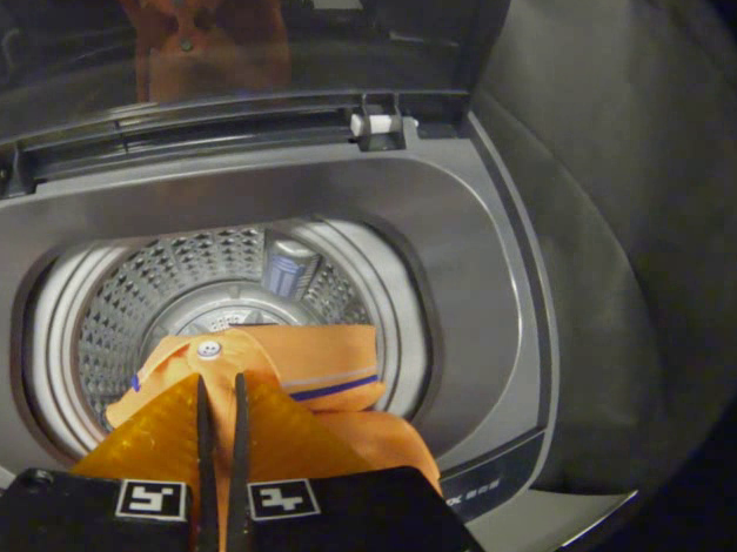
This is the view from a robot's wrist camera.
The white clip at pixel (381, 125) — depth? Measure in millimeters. 214
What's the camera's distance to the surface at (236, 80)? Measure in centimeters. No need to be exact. 16
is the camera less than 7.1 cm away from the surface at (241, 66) No
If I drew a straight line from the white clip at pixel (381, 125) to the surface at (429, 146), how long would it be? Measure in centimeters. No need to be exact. 4
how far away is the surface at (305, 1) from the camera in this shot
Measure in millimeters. 128
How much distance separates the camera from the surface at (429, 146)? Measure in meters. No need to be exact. 0.23
